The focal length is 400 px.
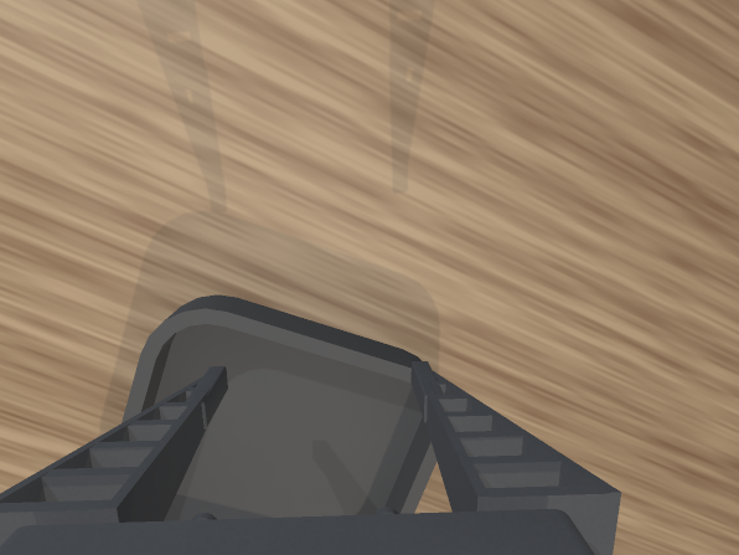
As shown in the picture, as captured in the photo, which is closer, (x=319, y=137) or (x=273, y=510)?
(x=319, y=137)

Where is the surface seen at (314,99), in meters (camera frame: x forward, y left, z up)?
(0.166, 0.024, 0.075)

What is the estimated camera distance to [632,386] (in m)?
0.22

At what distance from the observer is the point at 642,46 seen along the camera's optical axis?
0.18 metres

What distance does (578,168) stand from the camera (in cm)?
18.6

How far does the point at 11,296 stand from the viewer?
0.556 feet

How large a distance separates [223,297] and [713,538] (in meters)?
0.31

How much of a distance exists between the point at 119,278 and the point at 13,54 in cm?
9.6

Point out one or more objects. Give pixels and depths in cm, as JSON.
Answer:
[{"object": "tray", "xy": [289, 415], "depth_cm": 19.5}]

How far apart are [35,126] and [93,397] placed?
0.401 feet

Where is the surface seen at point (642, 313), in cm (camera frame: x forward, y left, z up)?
(20.7, -13.5, -1.7)

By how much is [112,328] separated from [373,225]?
0.420 ft

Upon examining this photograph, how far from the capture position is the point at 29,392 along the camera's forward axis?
0.18 metres

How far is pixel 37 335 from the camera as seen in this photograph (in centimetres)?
17.5

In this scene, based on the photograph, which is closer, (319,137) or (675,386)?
(319,137)

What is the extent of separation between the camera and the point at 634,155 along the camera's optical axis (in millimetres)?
188

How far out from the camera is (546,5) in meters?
0.17
